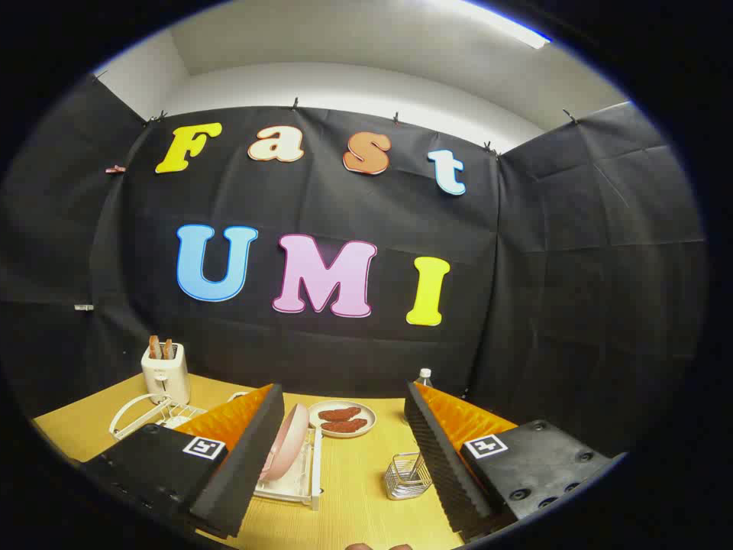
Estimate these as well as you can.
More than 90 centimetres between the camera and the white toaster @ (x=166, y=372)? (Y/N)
N
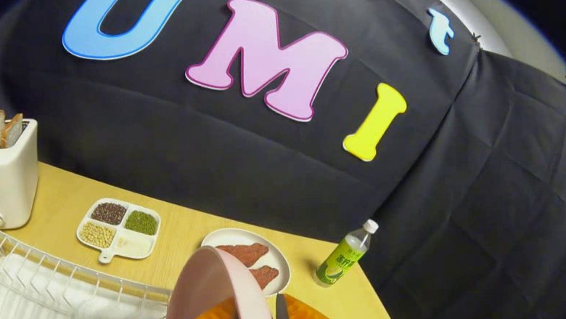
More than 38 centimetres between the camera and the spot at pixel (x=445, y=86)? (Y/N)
Y
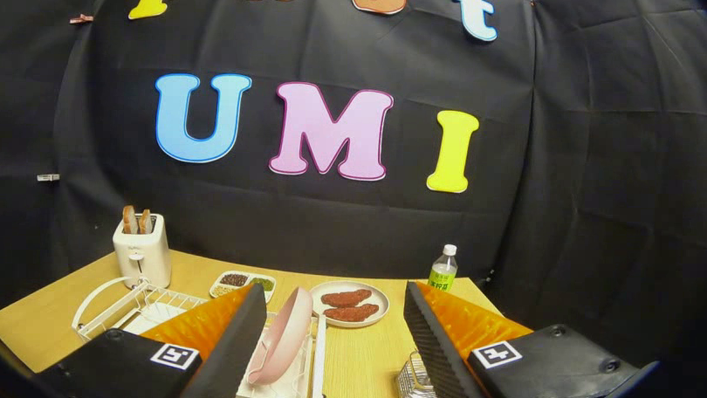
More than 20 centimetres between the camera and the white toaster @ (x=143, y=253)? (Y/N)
Y
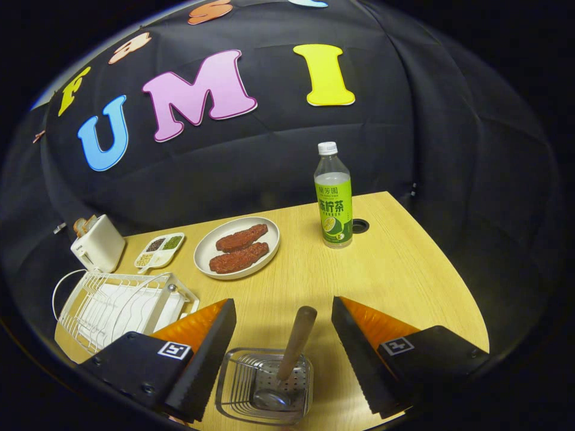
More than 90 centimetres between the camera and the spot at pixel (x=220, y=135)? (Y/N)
N
